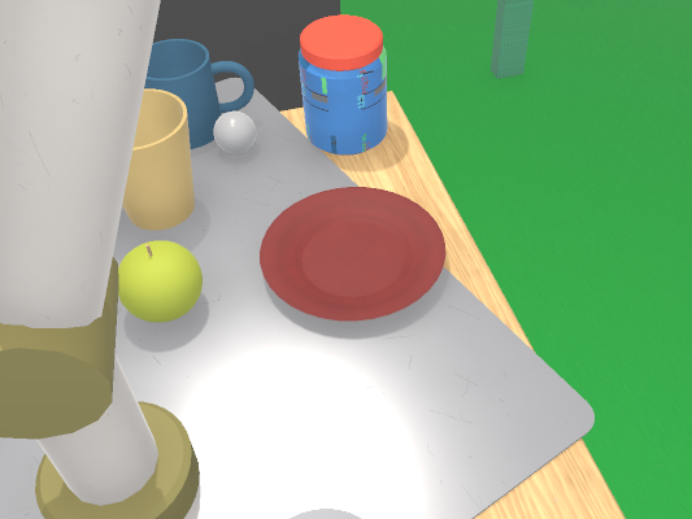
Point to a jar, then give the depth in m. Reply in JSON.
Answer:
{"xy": [343, 83], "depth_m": 0.655}

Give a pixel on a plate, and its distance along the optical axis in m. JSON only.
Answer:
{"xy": [352, 253], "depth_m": 0.626}

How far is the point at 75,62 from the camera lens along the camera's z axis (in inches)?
9.77

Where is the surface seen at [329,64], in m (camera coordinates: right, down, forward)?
(-0.014, -0.168, 0.647)

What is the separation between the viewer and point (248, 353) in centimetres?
56.6

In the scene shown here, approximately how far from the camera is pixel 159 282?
1.808 ft

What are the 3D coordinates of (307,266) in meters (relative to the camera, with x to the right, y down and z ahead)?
(-0.031, 0.006, 0.618)

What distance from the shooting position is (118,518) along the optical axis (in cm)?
44.7

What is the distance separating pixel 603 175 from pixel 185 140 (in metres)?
1.49

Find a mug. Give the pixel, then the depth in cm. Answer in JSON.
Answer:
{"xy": [195, 83], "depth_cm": 69.4}

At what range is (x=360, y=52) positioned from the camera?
2.113ft

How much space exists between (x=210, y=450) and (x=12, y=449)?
0.13m

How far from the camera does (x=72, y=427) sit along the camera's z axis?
1.220ft

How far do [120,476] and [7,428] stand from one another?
0.302 ft

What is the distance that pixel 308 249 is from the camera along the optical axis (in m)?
0.63

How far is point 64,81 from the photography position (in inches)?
9.91

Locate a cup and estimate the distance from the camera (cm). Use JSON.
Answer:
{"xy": [160, 164], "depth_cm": 60.4}

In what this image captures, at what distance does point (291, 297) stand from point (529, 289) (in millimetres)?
1138
